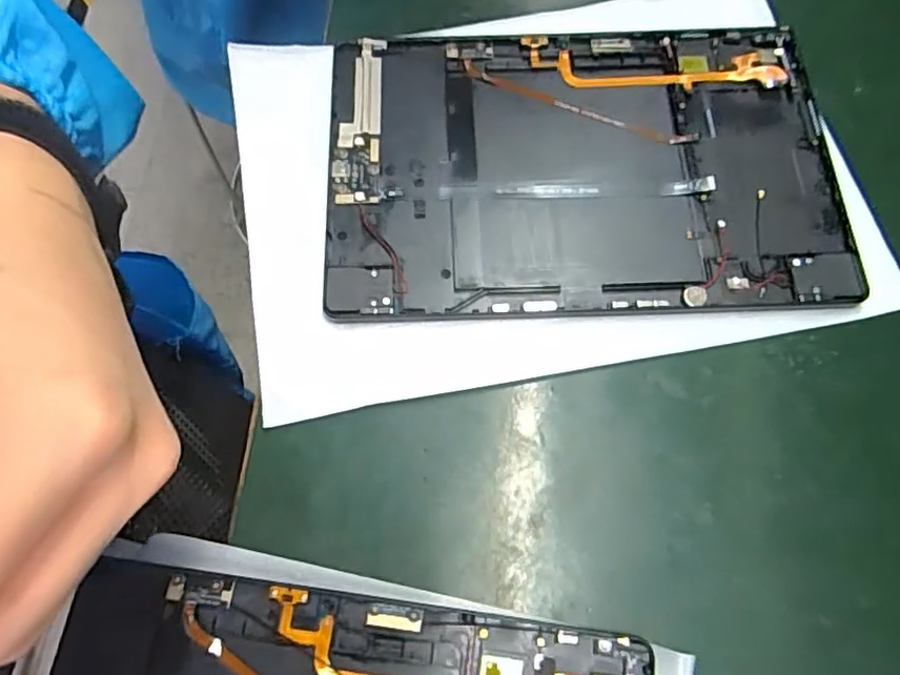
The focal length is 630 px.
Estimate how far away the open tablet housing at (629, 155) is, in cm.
30.3
